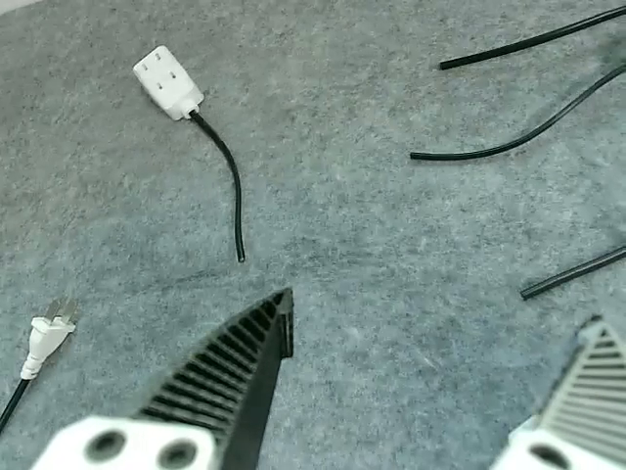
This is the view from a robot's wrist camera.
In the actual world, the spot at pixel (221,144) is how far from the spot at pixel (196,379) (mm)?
221mm
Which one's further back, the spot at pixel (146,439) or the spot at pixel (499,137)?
the spot at pixel (499,137)
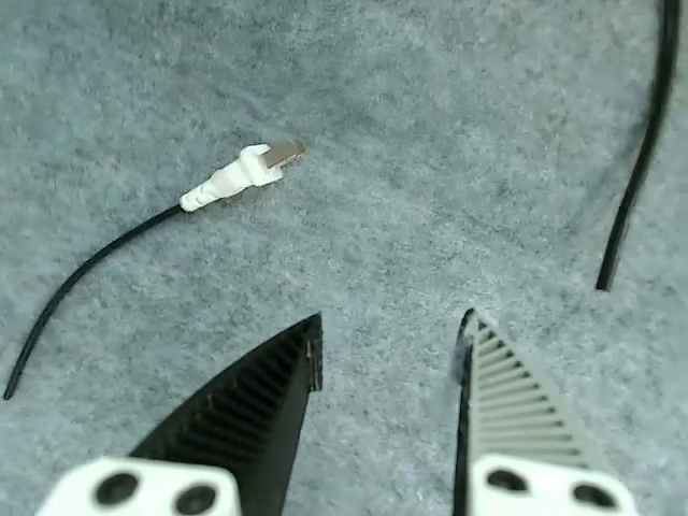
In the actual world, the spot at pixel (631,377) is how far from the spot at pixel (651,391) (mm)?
10mm
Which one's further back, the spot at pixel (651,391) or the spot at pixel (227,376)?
the spot at pixel (651,391)
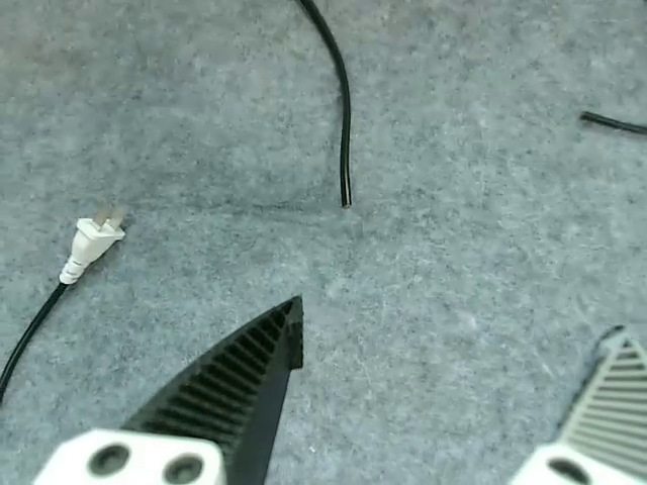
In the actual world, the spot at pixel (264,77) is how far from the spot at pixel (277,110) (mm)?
20mm
